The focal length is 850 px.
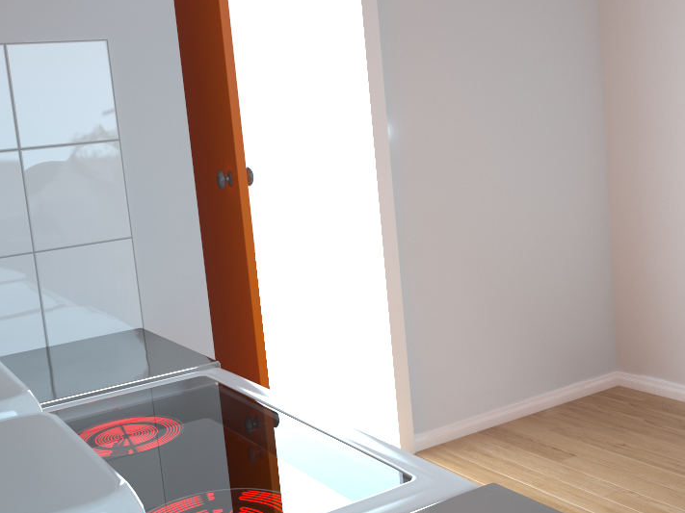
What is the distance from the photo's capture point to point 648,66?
11.2 ft

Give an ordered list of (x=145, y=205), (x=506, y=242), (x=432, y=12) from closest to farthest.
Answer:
(x=145, y=205)
(x=432, y=12)
(x=506, y=242)

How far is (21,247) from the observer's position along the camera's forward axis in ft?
4.92

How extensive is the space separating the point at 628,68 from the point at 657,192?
504mm

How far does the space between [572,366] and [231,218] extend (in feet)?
7.40

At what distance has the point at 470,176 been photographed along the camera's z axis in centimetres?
326

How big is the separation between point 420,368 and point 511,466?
18.5 inches

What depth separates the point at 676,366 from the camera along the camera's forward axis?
352cm

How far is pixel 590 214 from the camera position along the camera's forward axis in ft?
11.9

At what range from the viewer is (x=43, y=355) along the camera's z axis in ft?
4.82

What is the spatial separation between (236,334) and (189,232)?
11.7 inches

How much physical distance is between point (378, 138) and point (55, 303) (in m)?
1.65

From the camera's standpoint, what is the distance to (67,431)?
0.80 ft

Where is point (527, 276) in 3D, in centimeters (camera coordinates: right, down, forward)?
(73, 8, 345)

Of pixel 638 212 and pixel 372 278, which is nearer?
pixel 638 212

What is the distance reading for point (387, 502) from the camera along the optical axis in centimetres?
79

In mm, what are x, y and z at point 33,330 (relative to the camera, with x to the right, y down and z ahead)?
(-563, 135, 1522)

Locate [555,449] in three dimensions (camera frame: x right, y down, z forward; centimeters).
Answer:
(75, 69, 311)

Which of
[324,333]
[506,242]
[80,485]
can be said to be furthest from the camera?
[324,333]

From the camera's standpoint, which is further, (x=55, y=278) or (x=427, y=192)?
(x=427, y=192)

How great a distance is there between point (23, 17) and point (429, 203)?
6.28 ft

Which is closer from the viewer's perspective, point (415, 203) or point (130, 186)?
point (130, 186)

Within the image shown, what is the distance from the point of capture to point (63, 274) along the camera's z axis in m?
1.54
